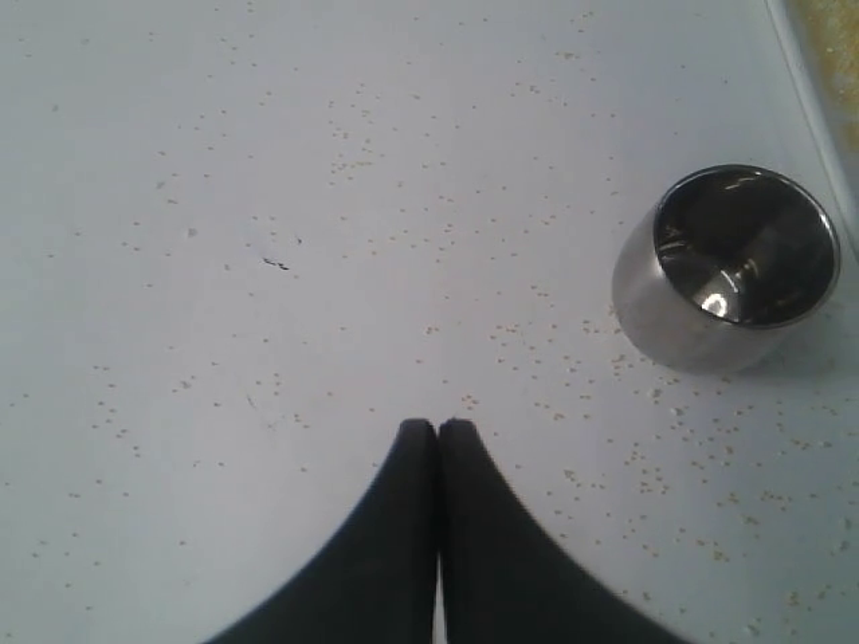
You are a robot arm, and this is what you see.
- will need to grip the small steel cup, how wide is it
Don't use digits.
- Nine centimetres
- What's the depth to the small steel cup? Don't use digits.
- Thirty centimetres
